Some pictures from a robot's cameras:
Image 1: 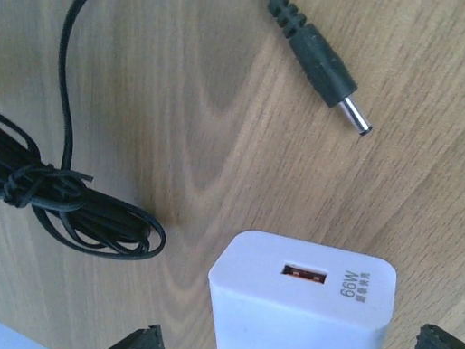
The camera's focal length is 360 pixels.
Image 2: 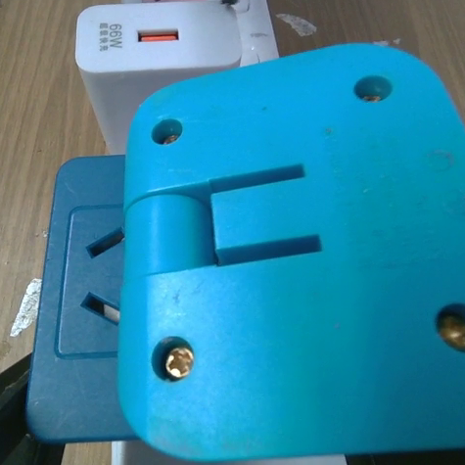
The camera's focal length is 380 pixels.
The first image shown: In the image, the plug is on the right.
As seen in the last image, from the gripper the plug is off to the left.
